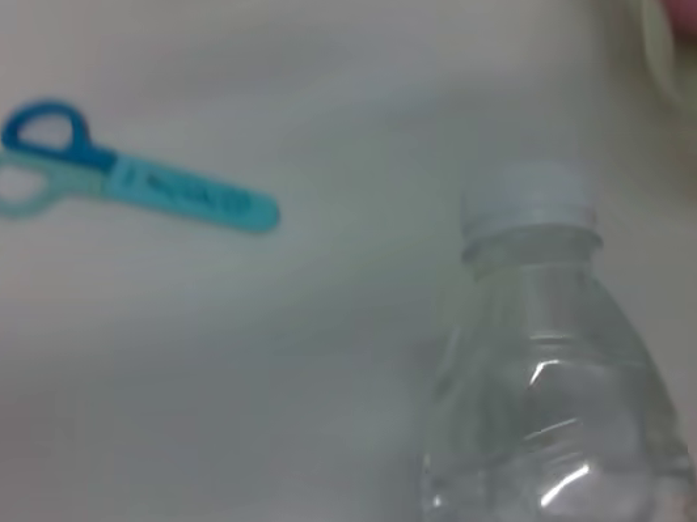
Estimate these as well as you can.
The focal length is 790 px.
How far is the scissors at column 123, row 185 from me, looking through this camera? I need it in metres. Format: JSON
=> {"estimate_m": 0.304}
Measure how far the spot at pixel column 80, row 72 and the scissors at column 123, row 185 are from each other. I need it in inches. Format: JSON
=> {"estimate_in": 2.8}
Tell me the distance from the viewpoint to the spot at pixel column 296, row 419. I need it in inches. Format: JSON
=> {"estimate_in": 10.3}
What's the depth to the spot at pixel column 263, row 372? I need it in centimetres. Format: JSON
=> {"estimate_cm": 27.2}
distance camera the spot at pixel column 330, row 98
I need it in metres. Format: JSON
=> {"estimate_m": 0.324}
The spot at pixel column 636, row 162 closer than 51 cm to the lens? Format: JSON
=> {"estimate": true}
